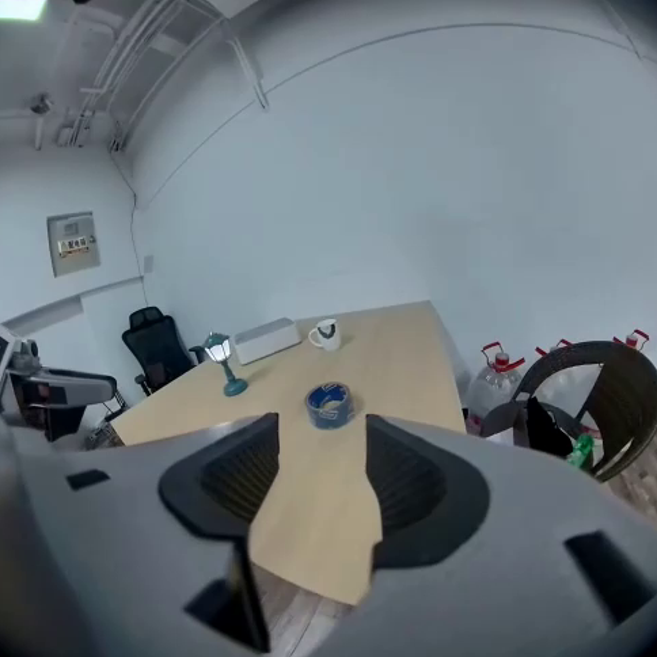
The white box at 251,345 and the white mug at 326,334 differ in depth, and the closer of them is the white mug.
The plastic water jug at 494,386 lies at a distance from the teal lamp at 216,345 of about 1.034m.
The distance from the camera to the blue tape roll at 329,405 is 0.419m.
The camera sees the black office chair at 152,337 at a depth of 1.592m.
